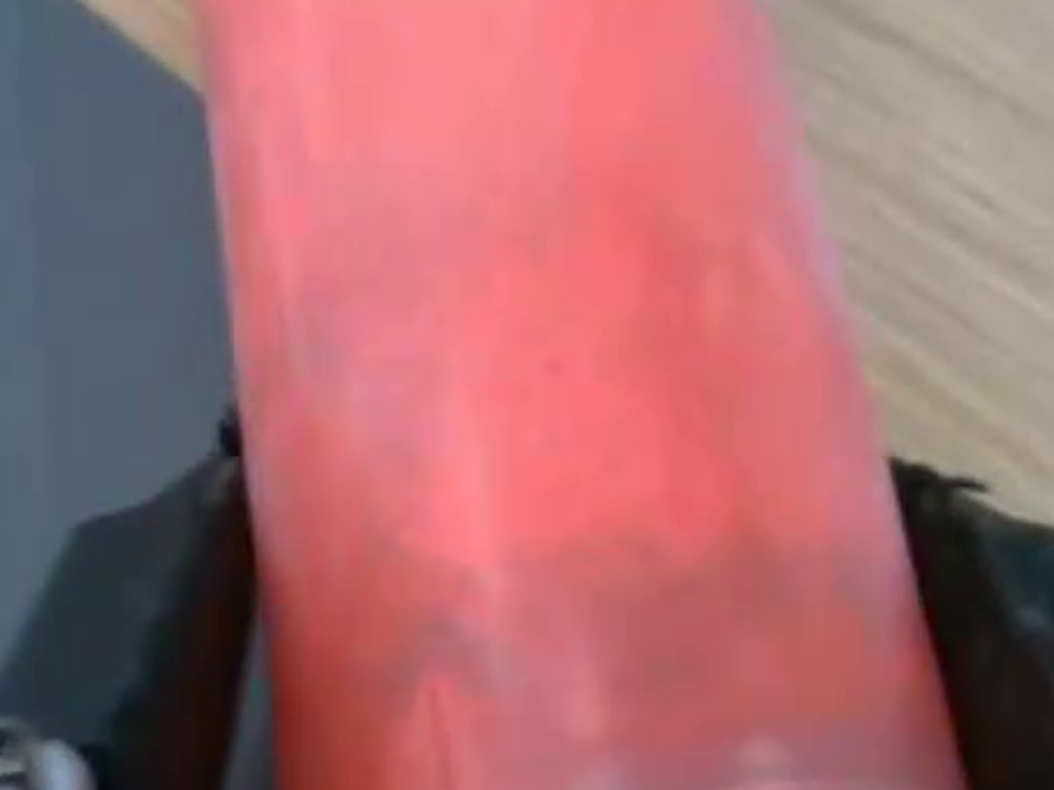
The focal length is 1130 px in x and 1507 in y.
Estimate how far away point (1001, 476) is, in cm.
20.3
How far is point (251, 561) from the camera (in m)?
0.121
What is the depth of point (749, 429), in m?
0.103
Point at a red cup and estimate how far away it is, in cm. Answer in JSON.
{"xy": [529, 327], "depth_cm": 10.2}
